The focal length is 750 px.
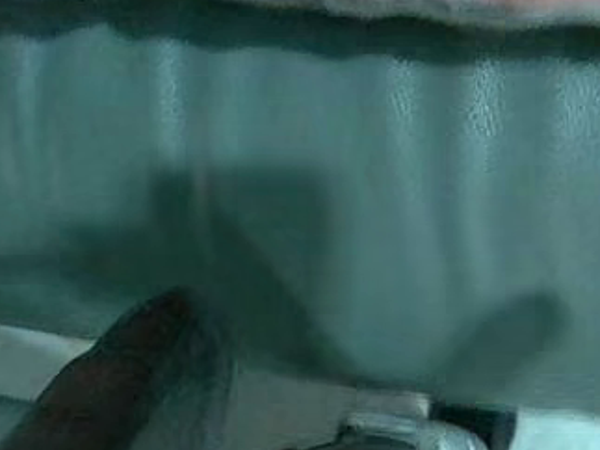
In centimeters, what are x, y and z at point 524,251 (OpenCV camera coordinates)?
(5.3, 0.6, 17.5)

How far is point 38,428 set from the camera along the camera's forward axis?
0.230 ft

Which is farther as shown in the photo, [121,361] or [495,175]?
[495,175]

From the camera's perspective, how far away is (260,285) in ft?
0.679

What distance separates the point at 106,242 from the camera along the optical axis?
0.218 m

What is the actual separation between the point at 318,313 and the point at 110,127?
2.81 inches

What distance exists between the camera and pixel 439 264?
0.605 ft

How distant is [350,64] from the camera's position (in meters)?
0.183

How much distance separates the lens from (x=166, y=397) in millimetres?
77

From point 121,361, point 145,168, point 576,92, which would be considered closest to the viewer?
point 121,361

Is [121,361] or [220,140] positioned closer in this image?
[121,361]

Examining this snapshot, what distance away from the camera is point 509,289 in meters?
0.180

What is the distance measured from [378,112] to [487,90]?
26mm

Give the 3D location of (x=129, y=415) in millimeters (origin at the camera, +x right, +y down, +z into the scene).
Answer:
(-15, 17, 72)

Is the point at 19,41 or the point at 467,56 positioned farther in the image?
the point at 19,41

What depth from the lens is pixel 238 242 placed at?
8.03 inches

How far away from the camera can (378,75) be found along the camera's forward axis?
0.181 meters

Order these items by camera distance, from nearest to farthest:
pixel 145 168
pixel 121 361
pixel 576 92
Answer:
pixel 121 361, pixel 576 92, pixel 145 168

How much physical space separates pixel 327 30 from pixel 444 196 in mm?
48

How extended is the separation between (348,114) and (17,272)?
0.113 metres

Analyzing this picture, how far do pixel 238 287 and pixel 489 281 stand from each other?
6.9cm

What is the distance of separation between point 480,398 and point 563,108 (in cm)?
8.4

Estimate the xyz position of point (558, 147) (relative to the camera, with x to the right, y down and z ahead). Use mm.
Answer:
(59, -18, 168)
